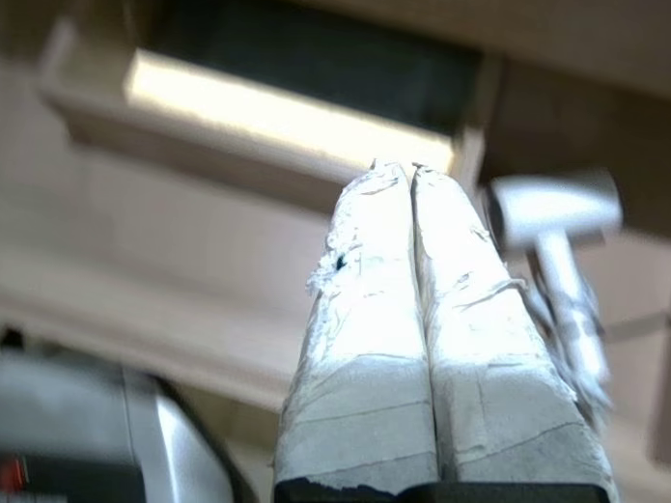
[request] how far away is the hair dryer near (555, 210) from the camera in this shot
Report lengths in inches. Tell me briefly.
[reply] The hair dryer near (555, 210) sits 23.0 inches from the camera.
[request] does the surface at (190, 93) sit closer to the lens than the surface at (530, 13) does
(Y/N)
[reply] N
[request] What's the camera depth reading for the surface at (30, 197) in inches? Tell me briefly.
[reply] The depth of the surface at (30, 197) is 25.5 inches.
